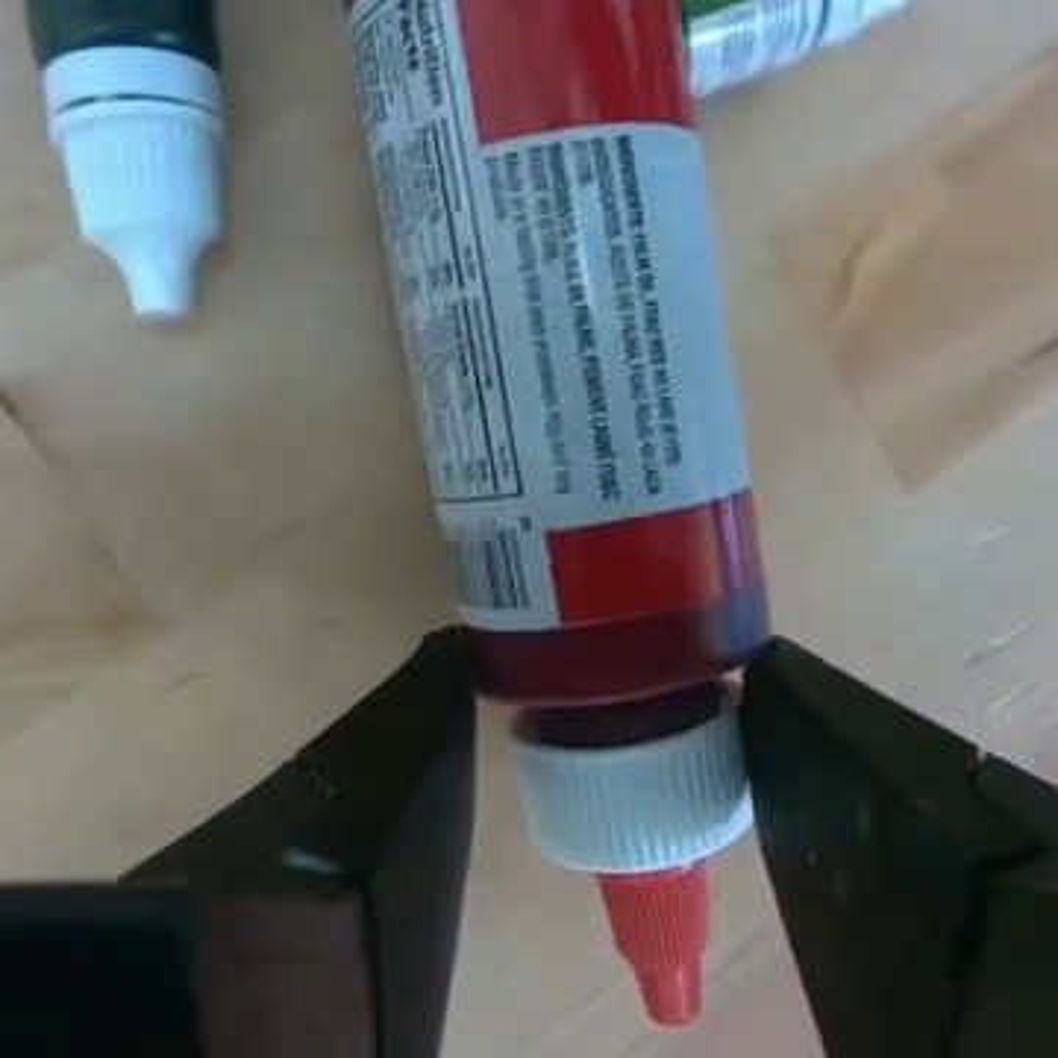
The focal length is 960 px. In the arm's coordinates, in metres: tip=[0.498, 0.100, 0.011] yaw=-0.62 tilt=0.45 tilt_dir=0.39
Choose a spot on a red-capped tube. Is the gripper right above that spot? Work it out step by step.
Red-capped tube: at (524, 92)
Spot straight below the gripper: (629, 694)
Error right in the picture ≈ -0.017 m
Error up in the picture ≈ 0.057 m
Picture right, in the arm's axes = (cos(yaw), sin(yaw)) = (cos(-0.62), sin(-0.62)) = (0.814, -0.581)
Picture up, in the arm's axes = (-sin(yaw), cos(yaw)) = (0.581, 0.814)
Move = error right * picture right + error up * picture up = -0.017 * (0.814, -0.581) + 0.057 * (0.581, 0.814) = (0.019, 0.056) m
Target = tip + move = (0.498, 0.100) + (0.019, 0.056) = (0.517, 0.156) m
Length of the move = sqrt(0.019^2 + 0.056^2) = 0.059 m
Lined up (within 0.02 m)? 0.059 >= 0.02, so no
